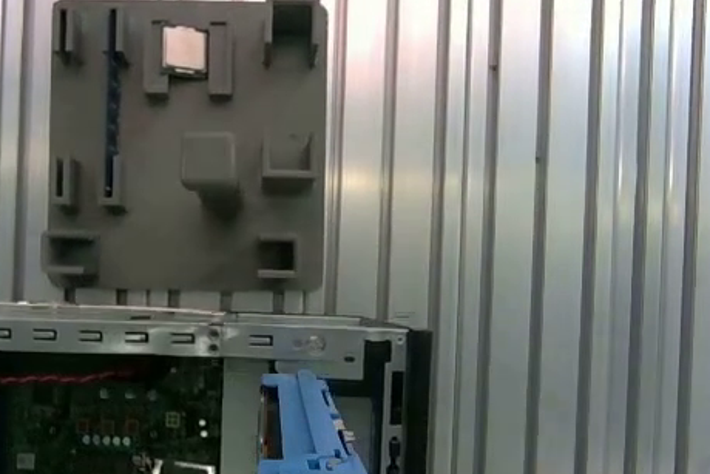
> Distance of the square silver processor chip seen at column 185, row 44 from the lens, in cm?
45.0 centimeters
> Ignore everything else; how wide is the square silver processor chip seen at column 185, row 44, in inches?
1.2 inches
